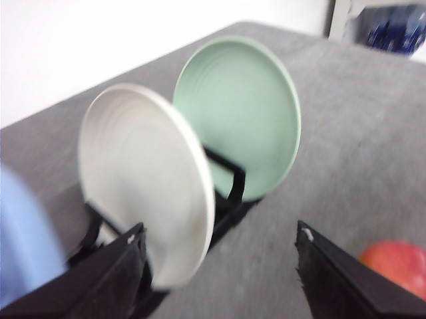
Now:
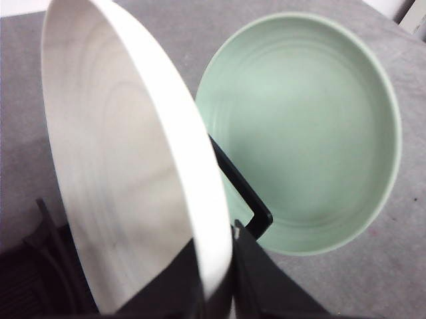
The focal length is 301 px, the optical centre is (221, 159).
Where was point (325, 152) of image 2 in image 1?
[265, 117]
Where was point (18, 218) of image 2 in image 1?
[73, 237]
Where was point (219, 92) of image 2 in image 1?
[188, 108]
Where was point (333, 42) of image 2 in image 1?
[241, 48]
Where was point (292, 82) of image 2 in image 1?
[230, 83]
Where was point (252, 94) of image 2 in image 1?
[209, 100]
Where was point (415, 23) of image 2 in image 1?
[340, 32]
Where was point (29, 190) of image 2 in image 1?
[75, 218]
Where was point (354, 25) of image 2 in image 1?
[281, 46]
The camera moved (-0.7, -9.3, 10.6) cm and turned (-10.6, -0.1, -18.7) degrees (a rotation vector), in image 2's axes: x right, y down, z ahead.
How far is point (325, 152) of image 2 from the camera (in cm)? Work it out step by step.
Match in image 1: (265, 117)
Lens distortion: small
Without the rotation = (265, 117) rotated by (10.6, 0.1, 18.7) degrees = (288, 77)
Disparity in y = 77 - 152 = -75 px
Pixels from centre = 77 - 159 = -82 px
Depth = (focal length × move down - pixels from centre × move ahead) / disparity = (301 × (-9.3) - (-82) × 10.6) / (-75) = (-2799.3 - (-869.2)) / (-75) = -1930.1 / (-75) = 25.7 cm
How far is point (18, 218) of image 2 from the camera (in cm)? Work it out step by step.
Match in image 1: (73, 237)
Lens distortion: small
Without the rotation = (73, 237) rotated by (10.6, 0.1, 18.7) degrees = (68, 131)
Disparity in y = 131 - 218 = -87 px
Pixels from centre = 131 - 159 = -28 px
Depth = (focal length × move down - pixels from centre × move ahead) / disparity = (301 × (-9.3) - (-28) × 10.6) / (-87) = (-2799.3 - (-296.8)) / (-87) = -2502.5 / (-87) = 28.8 cm
